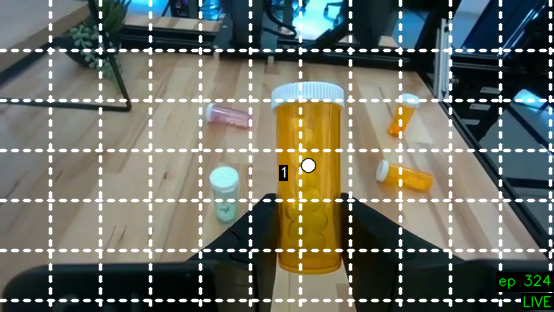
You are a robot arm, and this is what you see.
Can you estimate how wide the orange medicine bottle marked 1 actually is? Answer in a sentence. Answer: From the image, the width of the orange medicine bottle marked 1 is estimated at 22 mm.
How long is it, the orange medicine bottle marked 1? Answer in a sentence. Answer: The overall length of the orange medicine bottle marked 1 works out to 62 mm.
